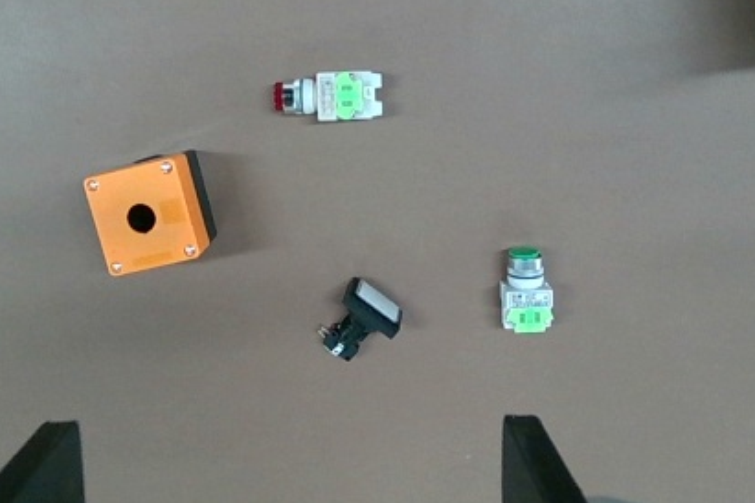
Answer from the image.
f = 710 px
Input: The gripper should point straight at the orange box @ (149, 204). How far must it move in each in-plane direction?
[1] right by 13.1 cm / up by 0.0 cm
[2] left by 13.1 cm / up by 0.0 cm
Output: [2]
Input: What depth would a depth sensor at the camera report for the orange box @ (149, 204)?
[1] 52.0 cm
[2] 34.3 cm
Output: [1]
